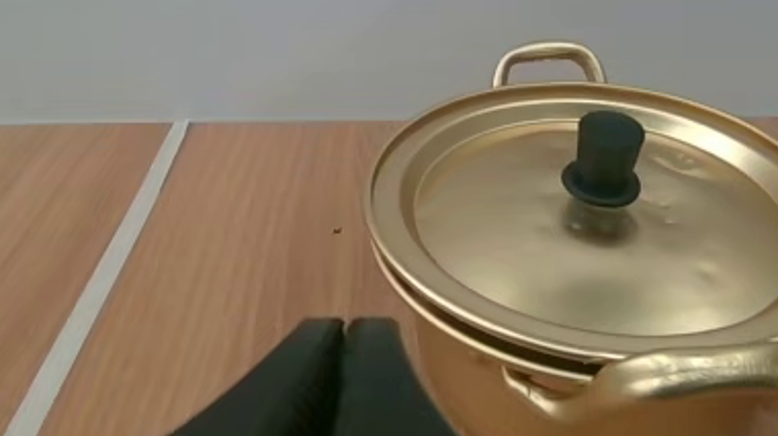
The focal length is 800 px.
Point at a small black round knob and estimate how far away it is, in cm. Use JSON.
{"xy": [598, 177], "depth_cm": 26.9}
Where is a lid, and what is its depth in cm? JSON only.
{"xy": [512, 207], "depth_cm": 27.6}
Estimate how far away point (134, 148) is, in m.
0.46
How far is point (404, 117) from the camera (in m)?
0.49
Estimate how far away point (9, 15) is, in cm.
45.4
